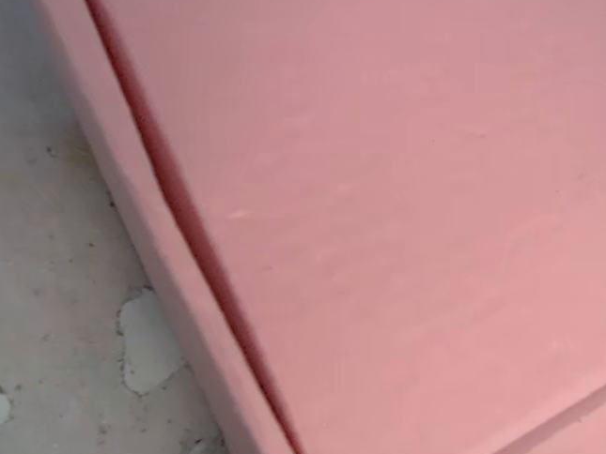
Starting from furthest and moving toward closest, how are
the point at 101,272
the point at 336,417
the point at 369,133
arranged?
the point at 101,272 > the point at 369,133 > the point at 336,417

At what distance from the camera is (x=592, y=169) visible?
12.6 cm

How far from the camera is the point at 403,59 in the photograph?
0.125m

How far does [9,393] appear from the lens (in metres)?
0.132

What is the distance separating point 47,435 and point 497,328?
8.7cm

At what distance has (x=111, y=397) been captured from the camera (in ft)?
0.440

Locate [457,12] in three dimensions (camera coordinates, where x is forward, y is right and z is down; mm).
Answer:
(133, 32, -40)

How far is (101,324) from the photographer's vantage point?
139 millimetres

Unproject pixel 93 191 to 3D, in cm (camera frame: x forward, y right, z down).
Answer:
(15.0, -4.1, -0.5)

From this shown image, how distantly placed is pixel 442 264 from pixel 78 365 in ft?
0.244

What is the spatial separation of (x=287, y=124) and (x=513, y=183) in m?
0.043

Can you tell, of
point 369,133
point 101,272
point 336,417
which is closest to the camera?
point 336,417

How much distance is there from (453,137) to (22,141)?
88mm

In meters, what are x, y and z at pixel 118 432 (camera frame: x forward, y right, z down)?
(0.132, -0.035, 0.039)

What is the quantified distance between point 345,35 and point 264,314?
0.173 ft

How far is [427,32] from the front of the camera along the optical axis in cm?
12.9

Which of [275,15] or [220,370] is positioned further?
[275,15]

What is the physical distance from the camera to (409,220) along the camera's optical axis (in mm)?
113

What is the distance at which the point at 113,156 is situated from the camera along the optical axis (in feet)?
0.355

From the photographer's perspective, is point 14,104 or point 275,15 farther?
point 14,104

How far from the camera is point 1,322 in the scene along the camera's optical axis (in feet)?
0.449

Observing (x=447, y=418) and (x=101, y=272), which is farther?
(x=101, y=272)
